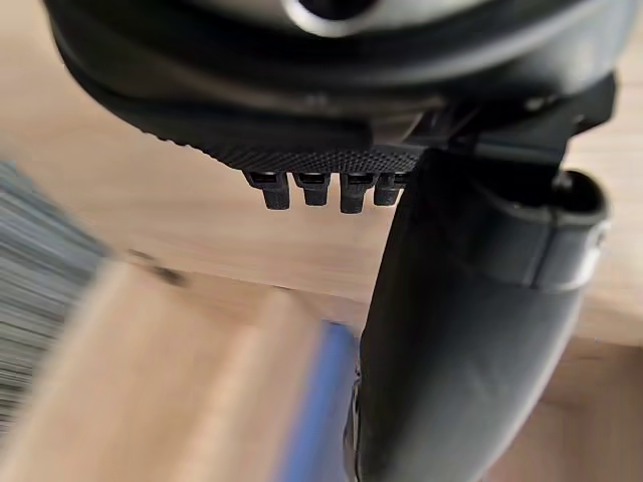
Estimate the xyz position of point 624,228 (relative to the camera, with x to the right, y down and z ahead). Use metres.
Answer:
(0.173, -0.016, 0.180)

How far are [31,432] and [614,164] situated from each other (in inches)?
32.85

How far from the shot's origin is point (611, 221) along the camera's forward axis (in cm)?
17.9

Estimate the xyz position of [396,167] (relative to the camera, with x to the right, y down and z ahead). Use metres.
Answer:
(0.018, -0.025, 0.087)

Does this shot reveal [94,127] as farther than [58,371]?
No

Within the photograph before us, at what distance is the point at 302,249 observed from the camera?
1.128ft

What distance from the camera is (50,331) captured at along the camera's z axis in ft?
1.765

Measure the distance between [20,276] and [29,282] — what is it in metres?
0.017

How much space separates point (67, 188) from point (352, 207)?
1.755ft

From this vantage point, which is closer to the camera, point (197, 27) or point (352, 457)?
point (197, 27)

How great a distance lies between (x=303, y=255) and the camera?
13.91 inches

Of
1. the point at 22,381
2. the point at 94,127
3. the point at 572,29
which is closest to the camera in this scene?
the point at 572,29

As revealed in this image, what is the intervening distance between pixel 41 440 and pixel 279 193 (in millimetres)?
695

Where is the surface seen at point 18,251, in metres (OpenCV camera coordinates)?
(-0.529, -0.006, 0.495)

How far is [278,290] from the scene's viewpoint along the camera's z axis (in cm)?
45.9

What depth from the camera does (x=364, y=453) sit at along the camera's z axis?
0.075 meters

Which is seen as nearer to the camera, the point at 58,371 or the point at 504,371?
the point at 504,371

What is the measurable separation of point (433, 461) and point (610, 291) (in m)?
0.238

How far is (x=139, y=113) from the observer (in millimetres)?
55

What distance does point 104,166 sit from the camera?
37.2 centimetres

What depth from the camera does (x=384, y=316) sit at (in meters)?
0.064

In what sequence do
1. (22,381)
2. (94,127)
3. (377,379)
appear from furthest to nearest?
1. (22,381)
2. (94,127)
3. (377,379)

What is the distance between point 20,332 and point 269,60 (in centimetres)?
71.7
